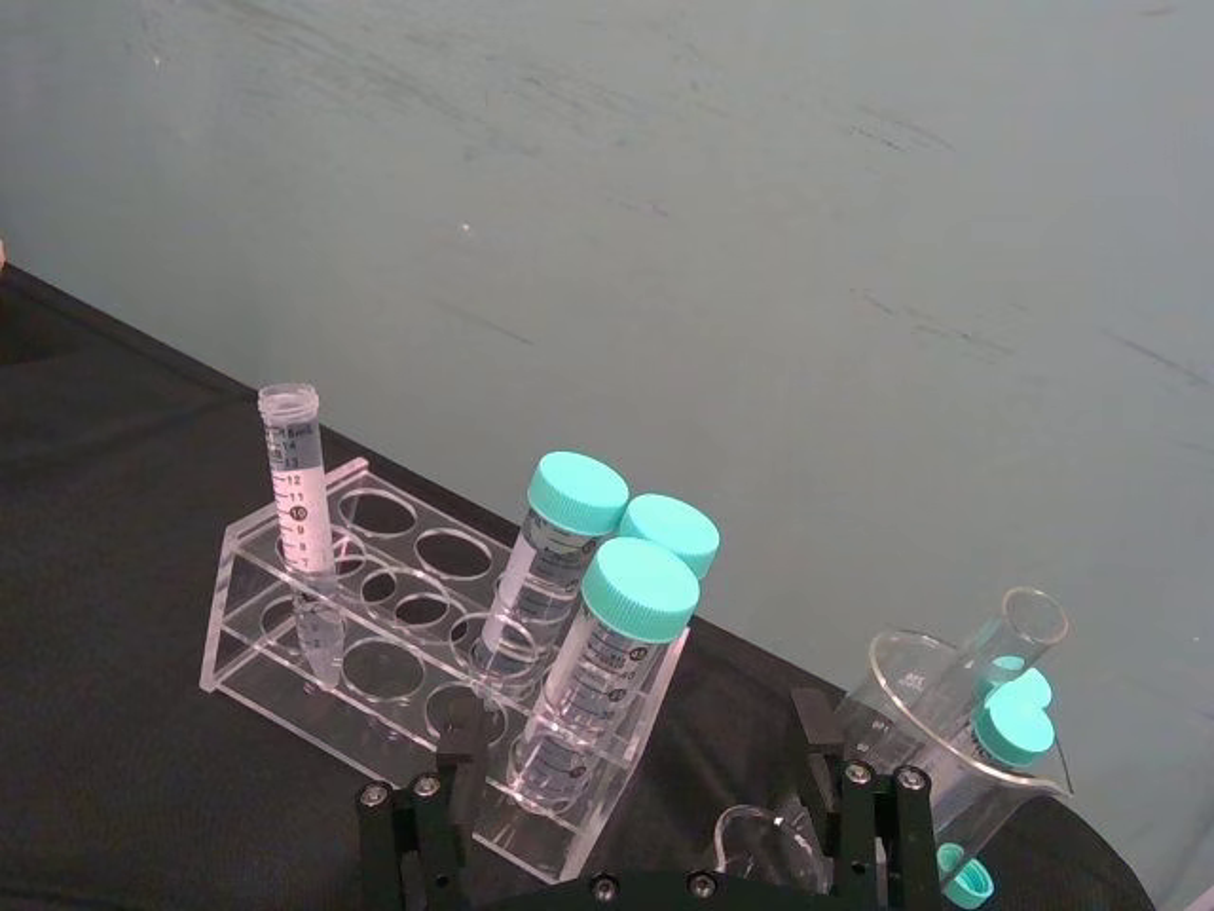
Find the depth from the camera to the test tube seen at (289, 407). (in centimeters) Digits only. 23.6
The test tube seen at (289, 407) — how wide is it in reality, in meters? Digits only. 0.016
